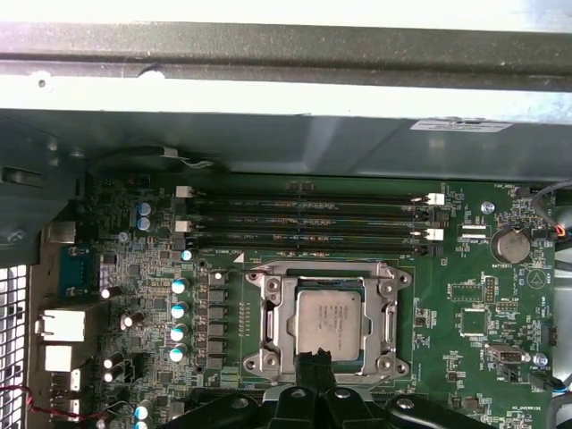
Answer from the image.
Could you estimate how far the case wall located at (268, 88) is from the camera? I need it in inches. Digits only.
2.9
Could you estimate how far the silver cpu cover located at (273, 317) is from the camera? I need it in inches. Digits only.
8.5
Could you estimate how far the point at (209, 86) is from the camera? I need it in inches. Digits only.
2.9
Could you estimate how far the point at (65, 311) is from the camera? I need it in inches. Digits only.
7.5
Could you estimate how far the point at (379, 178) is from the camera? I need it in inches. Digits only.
8.7
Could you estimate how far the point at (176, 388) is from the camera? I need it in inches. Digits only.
8.7
